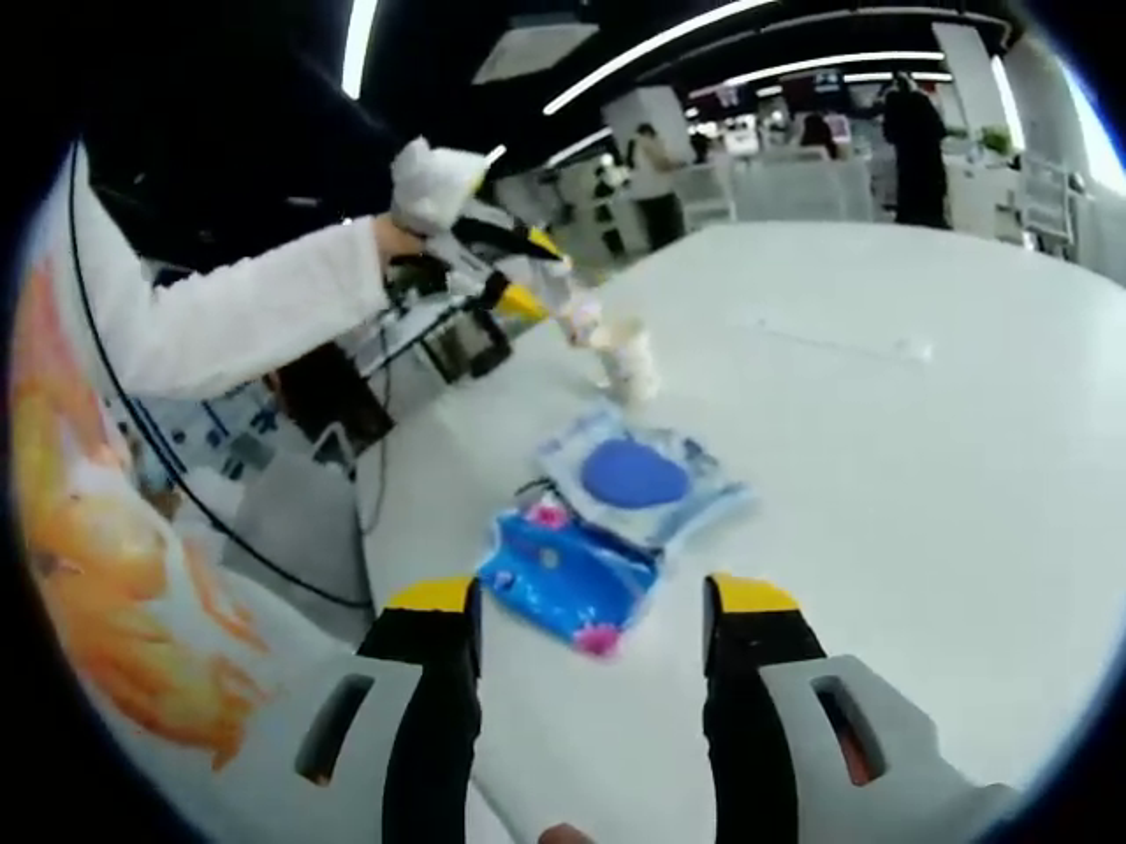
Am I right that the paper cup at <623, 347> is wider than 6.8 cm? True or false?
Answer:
False
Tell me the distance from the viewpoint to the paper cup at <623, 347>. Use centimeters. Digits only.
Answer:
38.6
